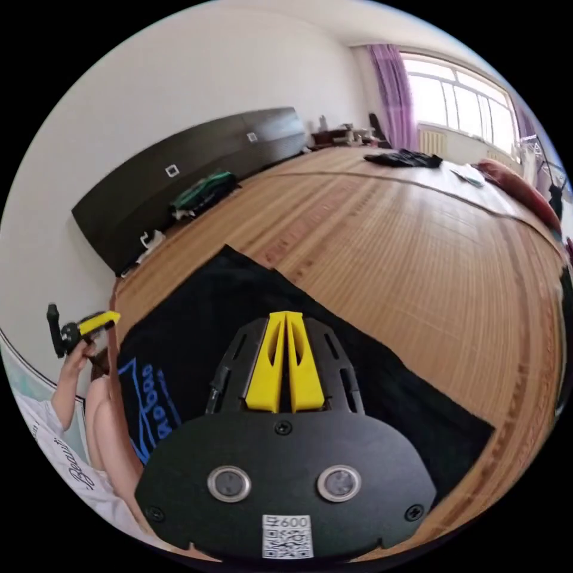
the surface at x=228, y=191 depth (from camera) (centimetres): 101.5
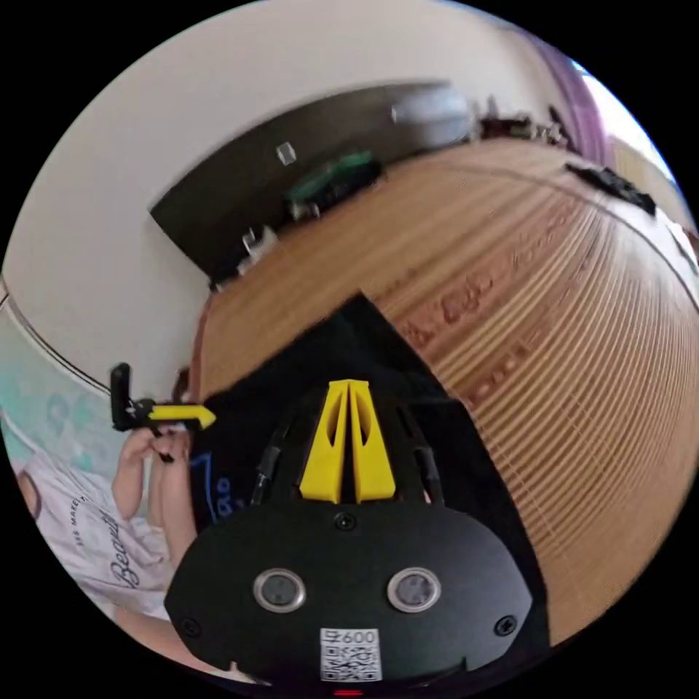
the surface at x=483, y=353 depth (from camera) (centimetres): 19.5
